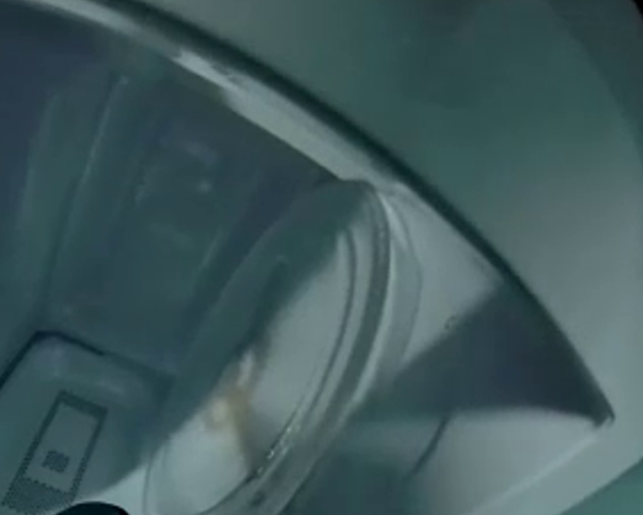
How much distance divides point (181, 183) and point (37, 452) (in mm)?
269

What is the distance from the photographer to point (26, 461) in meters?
0.181

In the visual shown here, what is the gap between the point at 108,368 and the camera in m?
0.305

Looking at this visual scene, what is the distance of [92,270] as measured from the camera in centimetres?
28.5

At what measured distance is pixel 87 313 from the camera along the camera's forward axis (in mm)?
301

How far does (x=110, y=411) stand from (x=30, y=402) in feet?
0.277

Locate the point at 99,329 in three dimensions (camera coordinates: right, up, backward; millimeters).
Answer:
(-233, -67, -310)

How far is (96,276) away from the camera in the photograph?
28.9 cm

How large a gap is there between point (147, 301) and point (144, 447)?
0.485ft

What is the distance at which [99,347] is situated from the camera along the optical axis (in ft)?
1.021

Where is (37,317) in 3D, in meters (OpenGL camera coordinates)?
(-0.281, -0.045, -0.269)

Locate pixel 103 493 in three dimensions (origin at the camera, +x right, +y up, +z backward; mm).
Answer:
(-180, -197, -207)

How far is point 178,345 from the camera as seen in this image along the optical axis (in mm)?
343

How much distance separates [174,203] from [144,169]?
38mm

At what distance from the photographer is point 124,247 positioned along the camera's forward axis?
0.937ft

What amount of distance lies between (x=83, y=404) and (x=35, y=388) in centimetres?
5.3

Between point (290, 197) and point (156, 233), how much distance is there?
122 millimetres

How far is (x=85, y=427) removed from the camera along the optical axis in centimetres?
24.9
